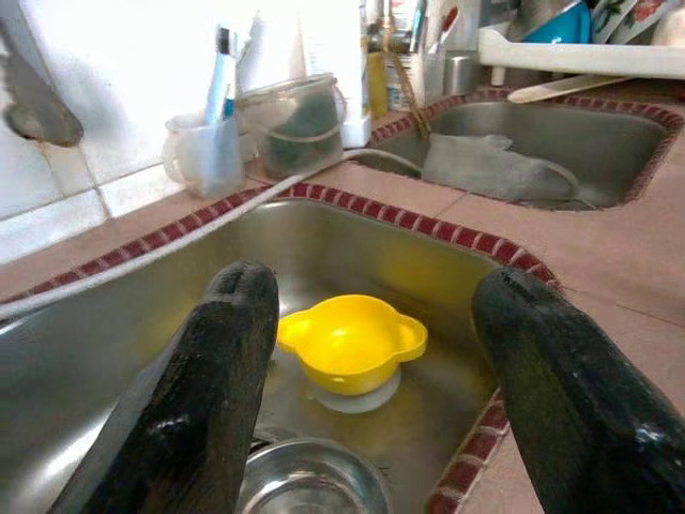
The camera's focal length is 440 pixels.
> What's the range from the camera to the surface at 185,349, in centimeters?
Roughly 6.6 centimeters.
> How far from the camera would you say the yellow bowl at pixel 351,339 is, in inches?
Roughly 16.7 inches.
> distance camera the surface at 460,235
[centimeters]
Roughly 36.6 centimeters.
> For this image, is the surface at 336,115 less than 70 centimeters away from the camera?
Yes.
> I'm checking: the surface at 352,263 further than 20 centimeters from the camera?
Yes.
